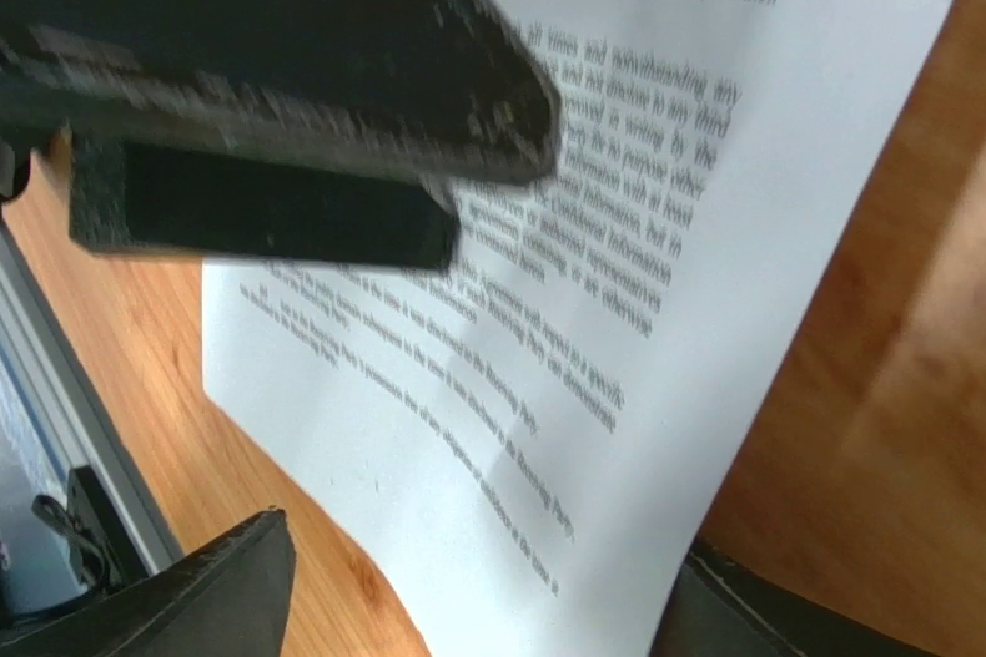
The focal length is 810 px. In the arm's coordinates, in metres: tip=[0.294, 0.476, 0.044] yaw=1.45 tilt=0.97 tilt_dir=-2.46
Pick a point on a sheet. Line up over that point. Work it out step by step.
Sheet: pixel (501, 407)
Spot straight below the gripper: (555, 498)
Error right in the picture ~ -0.017 m
Error up in the picture ~ 0.016 m
Picture right, in the arm's axes = (cos(yaw), sin(yaw)) = (cos(1.45), sin(1.45)) = (0.121, 0.993)
Picture up, in the arm's axes = (-sin(yaw), cos(yaw)) = (-0.993, 0.121)
Move = error right * picture right + error up * picture up = -0.017 * (0.121, 0.993) + 0.016 * (-0.993, 0.121) = (-0.018, -0.015) m
New position = tip + move = (0.294, 0.476) + (-0.018, -0.015) = (0.276, 0.461) m
Length of the move = sqrt((-0.018)**2 + (-0.015)**2) = 0.023 m
Lined up to begin with (within 0.02 m)? 0.023 >= 0.02, so no
